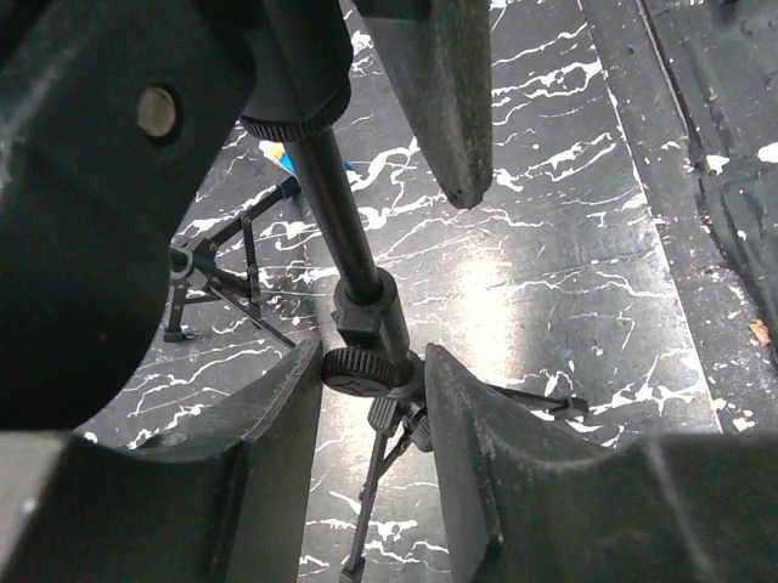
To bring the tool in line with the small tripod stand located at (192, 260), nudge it left.
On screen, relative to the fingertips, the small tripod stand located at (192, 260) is higher.
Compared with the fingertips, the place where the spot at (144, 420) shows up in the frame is lower.
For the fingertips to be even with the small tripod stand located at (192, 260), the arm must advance 0.14 m.
